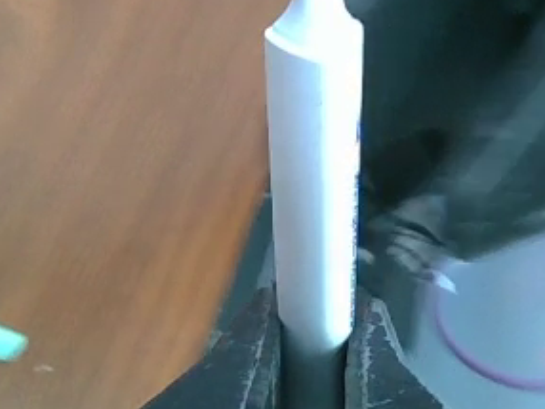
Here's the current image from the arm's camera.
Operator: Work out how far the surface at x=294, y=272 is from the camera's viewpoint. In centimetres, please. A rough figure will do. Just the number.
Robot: 11
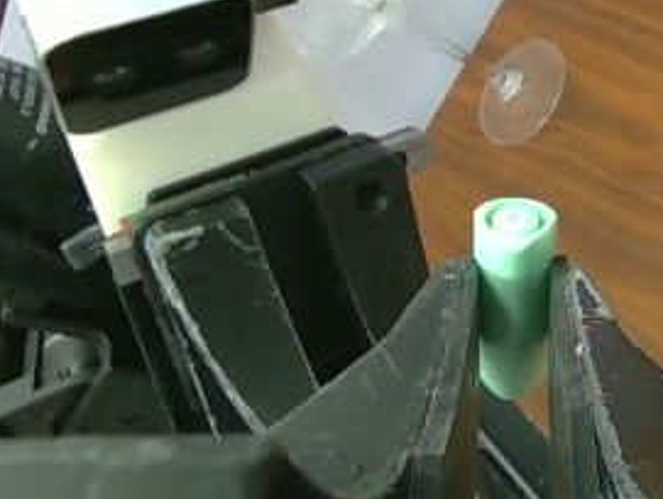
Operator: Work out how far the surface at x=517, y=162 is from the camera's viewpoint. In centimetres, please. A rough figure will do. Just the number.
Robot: 63
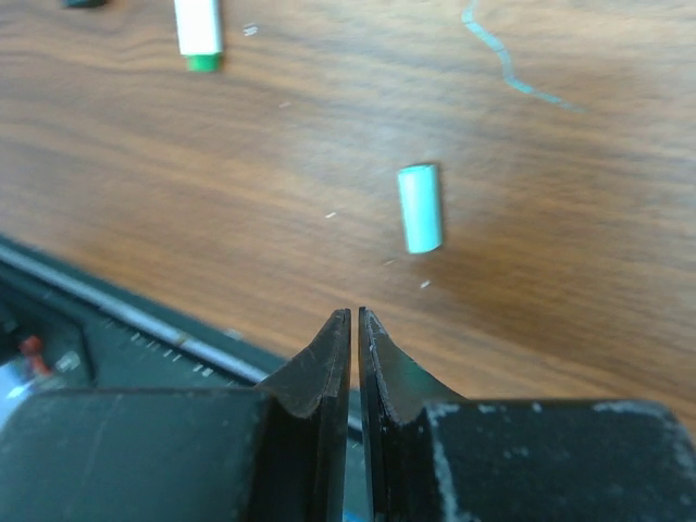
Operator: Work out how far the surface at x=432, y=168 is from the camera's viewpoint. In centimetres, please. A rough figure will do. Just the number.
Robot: 15
